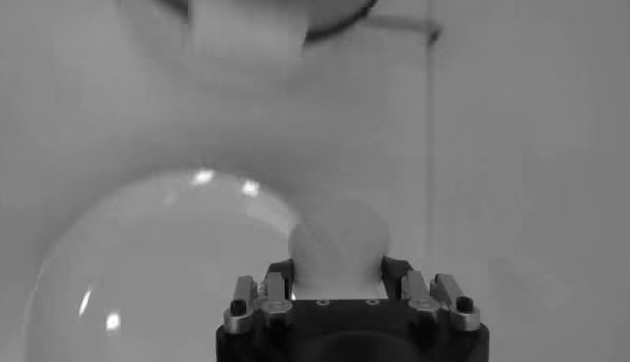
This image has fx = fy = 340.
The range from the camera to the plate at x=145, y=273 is 38.2 centimetres.
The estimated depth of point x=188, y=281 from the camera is 39.7 centimetres.
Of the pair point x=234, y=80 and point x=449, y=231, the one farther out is point x=449, y=231.
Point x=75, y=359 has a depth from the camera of 35.2 centimetres.
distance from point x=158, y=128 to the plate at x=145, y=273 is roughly 16.5 centimetres
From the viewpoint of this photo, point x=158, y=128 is 40.3 centimetres away.
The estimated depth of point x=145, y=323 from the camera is 37.8 centimetres.
